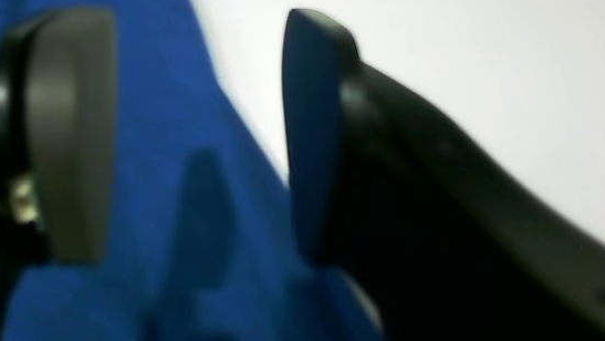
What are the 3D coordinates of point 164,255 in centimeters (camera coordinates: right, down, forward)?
(-5.2, 3.1, 22.7)

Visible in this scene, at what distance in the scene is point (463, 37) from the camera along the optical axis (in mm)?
238

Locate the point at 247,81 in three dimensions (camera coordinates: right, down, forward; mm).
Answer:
(-22, -35, 237)

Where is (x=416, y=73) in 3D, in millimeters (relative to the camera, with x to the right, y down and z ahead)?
(43, -38, 237)

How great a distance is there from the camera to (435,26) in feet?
0.780

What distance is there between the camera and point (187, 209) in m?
0.227

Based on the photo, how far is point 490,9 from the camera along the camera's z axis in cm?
23.8

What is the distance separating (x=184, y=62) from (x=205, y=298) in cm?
8.8

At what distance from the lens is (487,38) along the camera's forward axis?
238mm

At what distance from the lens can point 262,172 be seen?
0.226 meters

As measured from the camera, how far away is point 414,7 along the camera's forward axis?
0.781 feet

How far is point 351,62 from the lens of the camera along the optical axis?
9.1 centimetres

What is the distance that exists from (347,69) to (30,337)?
0.625ft

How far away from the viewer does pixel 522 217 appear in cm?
7.0
